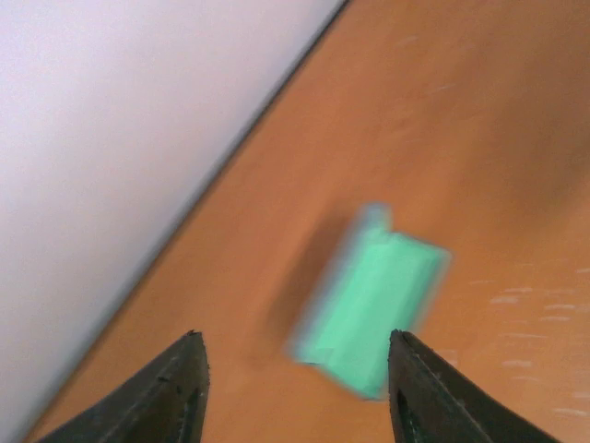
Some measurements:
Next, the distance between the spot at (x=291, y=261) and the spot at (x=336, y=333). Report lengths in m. 0.101 m
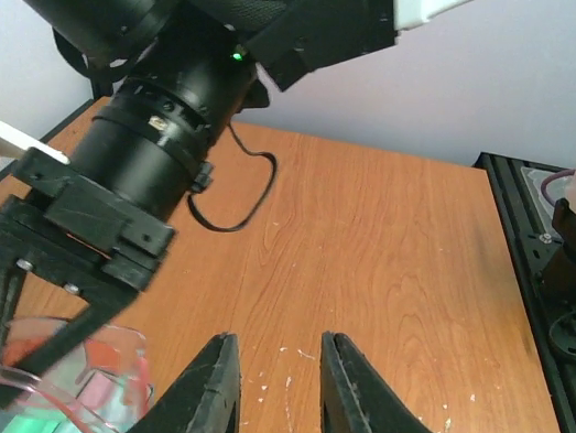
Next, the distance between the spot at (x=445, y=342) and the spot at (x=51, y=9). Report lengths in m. 0.461 m
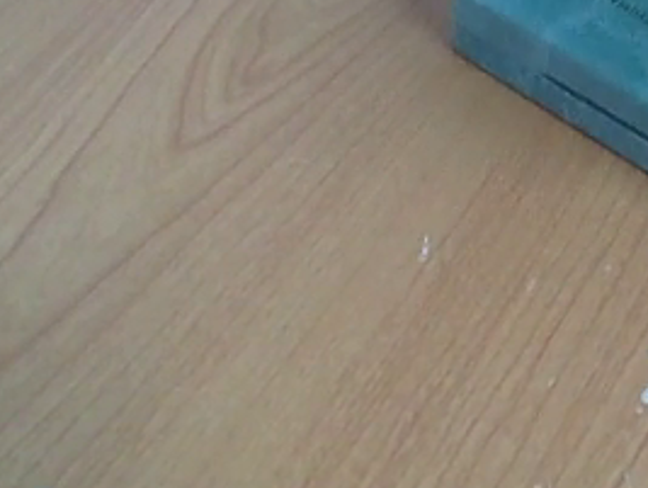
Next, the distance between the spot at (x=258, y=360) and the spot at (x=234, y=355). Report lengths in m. 0.007 m
